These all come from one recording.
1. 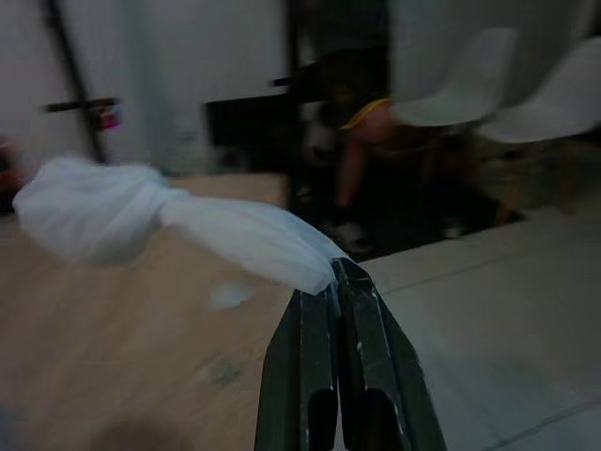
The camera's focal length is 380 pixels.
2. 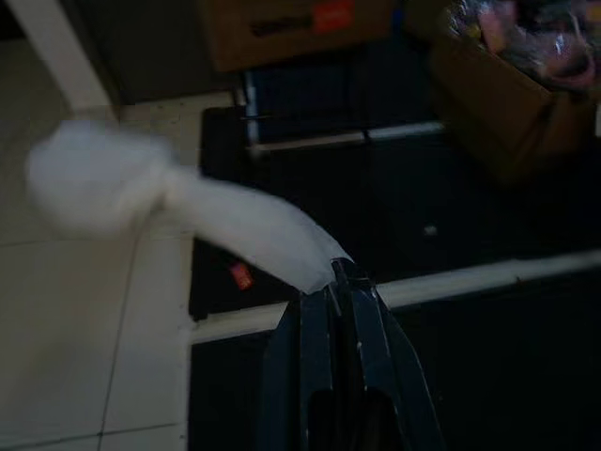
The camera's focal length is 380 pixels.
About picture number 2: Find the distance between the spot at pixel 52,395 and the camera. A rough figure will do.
About 88 centimetres

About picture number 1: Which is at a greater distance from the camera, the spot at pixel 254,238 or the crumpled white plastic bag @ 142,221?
The crumpled white plastic bag @ 142,221

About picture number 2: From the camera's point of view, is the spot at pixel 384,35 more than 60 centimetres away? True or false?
True

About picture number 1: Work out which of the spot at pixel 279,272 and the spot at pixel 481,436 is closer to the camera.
The spot at pixel 279,272

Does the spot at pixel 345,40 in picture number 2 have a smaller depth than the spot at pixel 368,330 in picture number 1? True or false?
False

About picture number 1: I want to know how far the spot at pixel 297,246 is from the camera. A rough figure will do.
About 9 centimetres

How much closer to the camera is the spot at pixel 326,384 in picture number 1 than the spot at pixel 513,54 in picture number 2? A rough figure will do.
91 centimetres

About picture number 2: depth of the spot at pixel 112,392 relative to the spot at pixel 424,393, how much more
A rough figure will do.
About 79 centimetres

